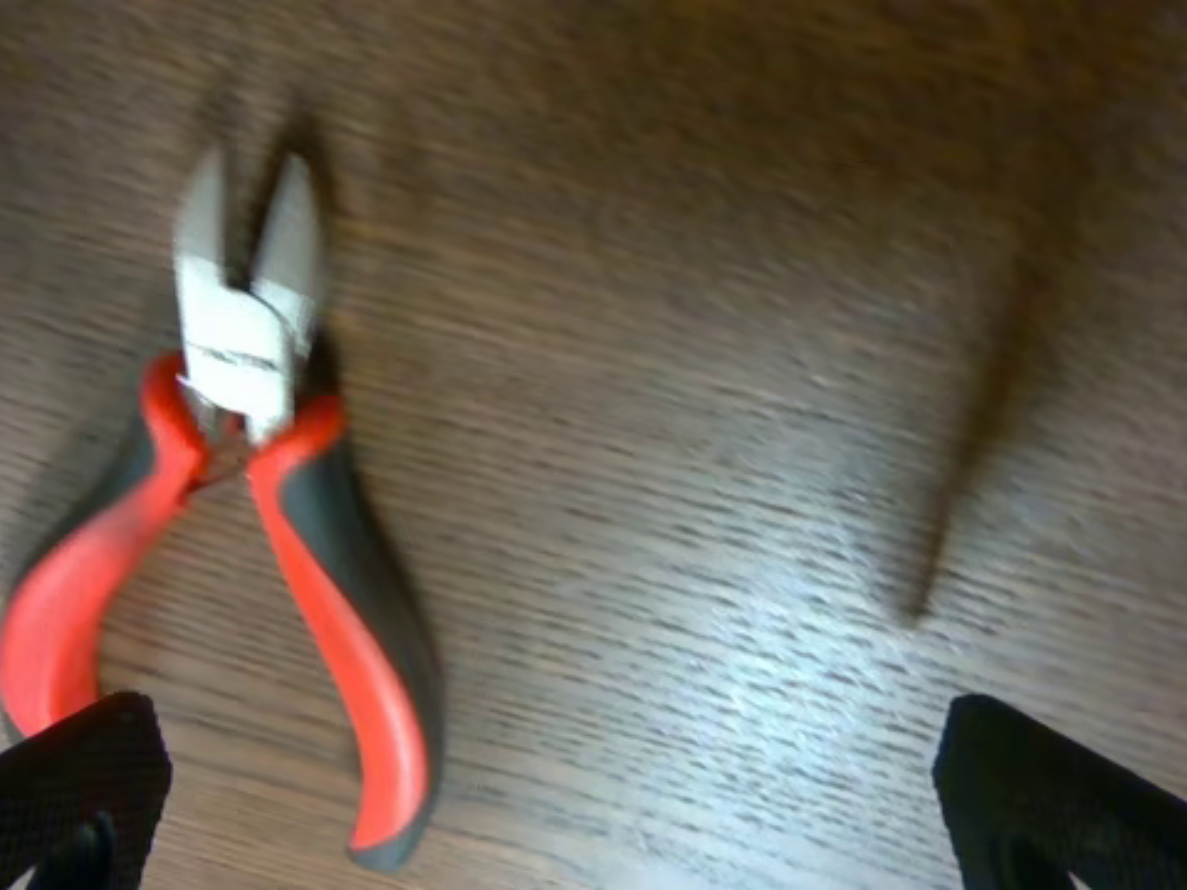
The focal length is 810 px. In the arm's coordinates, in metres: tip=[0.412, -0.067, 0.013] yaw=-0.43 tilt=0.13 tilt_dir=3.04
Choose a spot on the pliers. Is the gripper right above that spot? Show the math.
Pliers: pixel (238, 381)
Going straight down, the gripper lands at: (565, 616)
Offset right in the image ~ -0.037 m
Offset up in the image ~ 0.038 m
Image right, in the arm's axes = (cos(yaw), sin(yaw)) = (cos(-0.43), sin(-0.43)) = (0.909, -0.417)
Image up, in the arm's axes = (-sin(yaw), cos(yaw)) = (0.417, 0.909)
Move = offset right * image right + offset up * image up = -0.037 * (0.909, -0.417) + 0.038 * (0.417, 0.909) = (-0.018, 0.050) m
New position = tip + move = (0.412, -0.067) + (-0.018, 0.050) = (0.394, -0.017) m
Length of the move = sqrt((-0.018)**2 + 0.050**2) = 0.053 m
Lined up (within 0.02 m)? 0.053 >= 0.02, so no
